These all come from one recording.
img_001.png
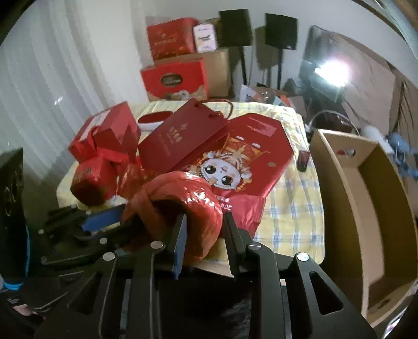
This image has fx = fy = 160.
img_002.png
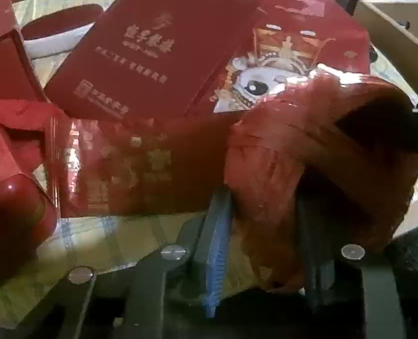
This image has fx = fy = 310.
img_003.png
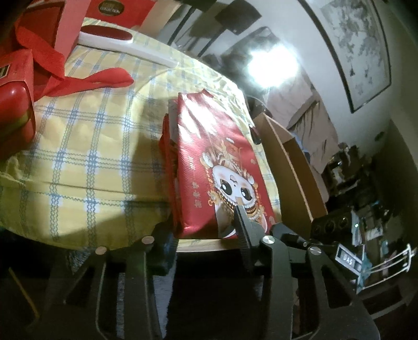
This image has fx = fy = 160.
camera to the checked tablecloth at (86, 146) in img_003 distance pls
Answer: about 10.4 cm
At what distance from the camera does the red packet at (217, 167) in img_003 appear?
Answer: about 14.5 cm
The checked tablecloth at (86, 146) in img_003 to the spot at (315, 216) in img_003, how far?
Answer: about 58.1 cm
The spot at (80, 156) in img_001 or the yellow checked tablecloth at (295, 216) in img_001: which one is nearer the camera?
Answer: the yellow checked tablecloth at (295, 216) in img_001
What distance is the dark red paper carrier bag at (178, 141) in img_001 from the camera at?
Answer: about 29.1 cm
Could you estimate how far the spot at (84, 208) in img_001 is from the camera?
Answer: about 26.3 cm
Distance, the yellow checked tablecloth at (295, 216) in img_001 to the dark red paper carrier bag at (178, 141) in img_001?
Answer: about 23.5 cm
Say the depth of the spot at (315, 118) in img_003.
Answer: about 118.6 cm
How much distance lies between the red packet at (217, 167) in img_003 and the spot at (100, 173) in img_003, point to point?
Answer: about 10.0 cm
